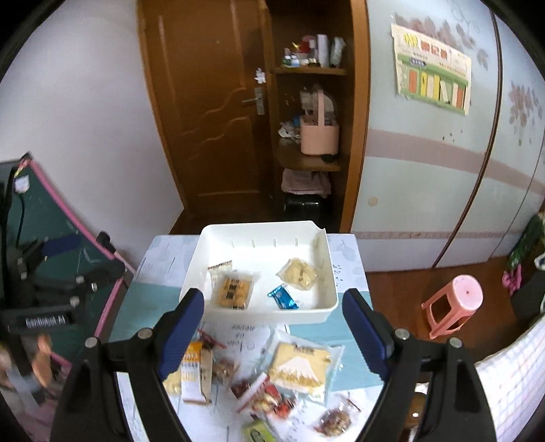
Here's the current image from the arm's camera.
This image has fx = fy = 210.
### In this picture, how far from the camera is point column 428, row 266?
roughly 1153 millimeters

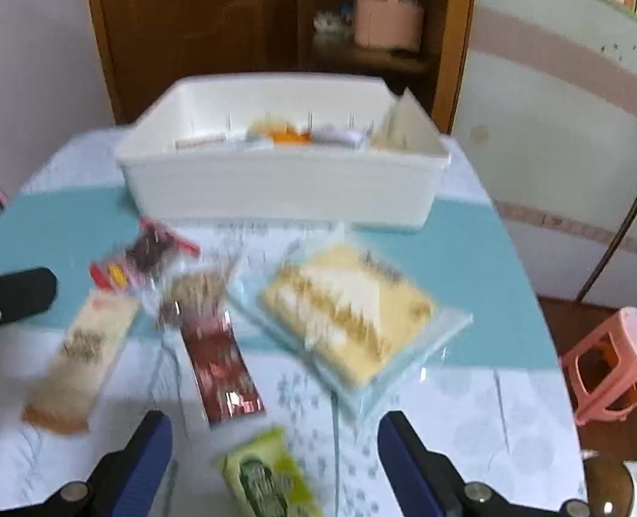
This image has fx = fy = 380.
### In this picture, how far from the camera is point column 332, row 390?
roughly 241 millimeters

